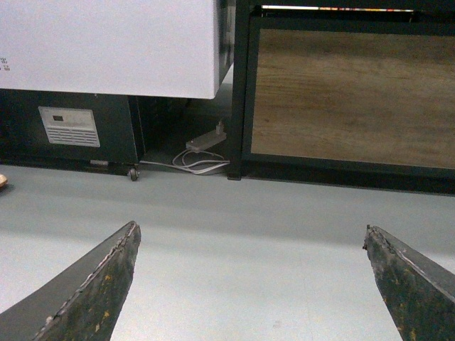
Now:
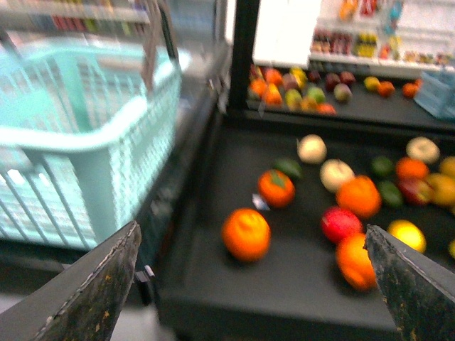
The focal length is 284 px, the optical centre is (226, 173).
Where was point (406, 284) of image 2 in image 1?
on the gripper
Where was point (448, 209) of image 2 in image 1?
out of view
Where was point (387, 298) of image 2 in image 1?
on the gripper
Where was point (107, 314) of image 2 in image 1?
on the gripper
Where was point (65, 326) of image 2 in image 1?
on the gripper
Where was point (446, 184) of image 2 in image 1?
out of view
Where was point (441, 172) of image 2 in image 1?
out of view
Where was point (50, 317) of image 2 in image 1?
on the gripper
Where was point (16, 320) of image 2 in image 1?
on the gripper
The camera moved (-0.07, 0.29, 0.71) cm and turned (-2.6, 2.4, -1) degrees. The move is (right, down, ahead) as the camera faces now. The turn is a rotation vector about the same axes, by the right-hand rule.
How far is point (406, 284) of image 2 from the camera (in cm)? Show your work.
In image 1: it moves with the camera, so can't triangulate
Depth by eye ≈ 8.0 cm
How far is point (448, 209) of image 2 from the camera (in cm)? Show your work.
In image 1: out of view, so can't triangulate
Depth by eye ≈ 75.3 cm
